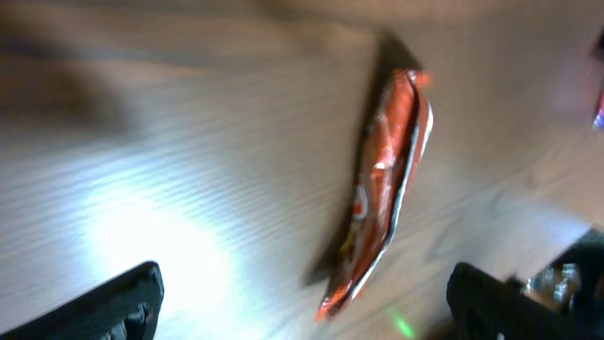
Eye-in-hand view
Query: What's the z-distance of the point at (95, 315) from the camera? Give it in inches. Number only.
Result: 2.7
Query: Can you tell if the point at (149, 251) is more than 11 inches away from the camera? Reply YES or NO.
Result: NO
Query: distance camera the point at (150, 245)
Give it in inches. Number only.
Result: 5.7
Query: Say how far the point at (481, 55) is from the point at (150, 245). Give it in inches. Number only.
Result: 9.9
Query: Tell me: the point at (535, 181) or the point at (484, 52), which is nearer the camera?
Result: point at (484, 52)
Query: I want to know how far the point at (481, 55) is from the camera. Give it in inches. Number only.
Result: 8.9
Query: What's the depth of the point at (79, 106) in this frame? Give it in inches. Number only.
Result: 4.3
